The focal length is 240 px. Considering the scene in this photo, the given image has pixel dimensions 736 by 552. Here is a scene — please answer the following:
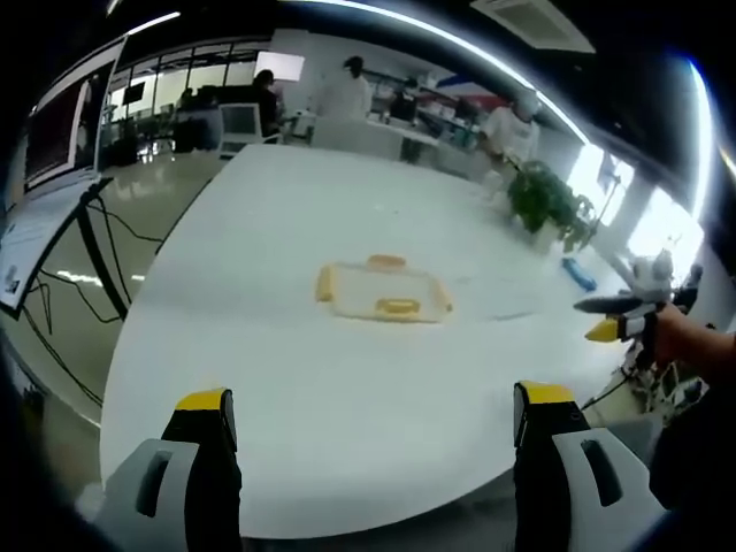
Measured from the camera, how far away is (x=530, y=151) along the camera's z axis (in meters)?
1.350

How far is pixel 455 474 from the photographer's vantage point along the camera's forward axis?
0.602 ft

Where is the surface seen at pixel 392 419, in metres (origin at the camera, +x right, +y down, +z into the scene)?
(0.019, 0.150, 0.225)

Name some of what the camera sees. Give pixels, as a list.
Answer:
- yellow-latched lid (383, 293)

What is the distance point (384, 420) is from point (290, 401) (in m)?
0.099

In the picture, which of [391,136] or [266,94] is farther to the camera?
[266,94]

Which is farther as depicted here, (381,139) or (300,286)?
(381,139)

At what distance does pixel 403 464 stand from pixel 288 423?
0.394ft

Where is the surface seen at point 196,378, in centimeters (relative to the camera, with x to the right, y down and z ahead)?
(-19.1, 10.9, 19.1)

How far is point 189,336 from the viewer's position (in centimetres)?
22.3

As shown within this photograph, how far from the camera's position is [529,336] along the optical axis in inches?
14.80

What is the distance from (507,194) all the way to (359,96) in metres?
1.892

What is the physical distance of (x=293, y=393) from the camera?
0.220 meters

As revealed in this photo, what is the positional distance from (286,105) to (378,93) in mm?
2238

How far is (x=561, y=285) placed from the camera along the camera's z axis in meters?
0.588

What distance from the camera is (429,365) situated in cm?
29.0

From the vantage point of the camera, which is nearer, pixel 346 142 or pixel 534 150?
pixel 346 142

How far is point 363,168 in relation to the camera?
2.846 ft
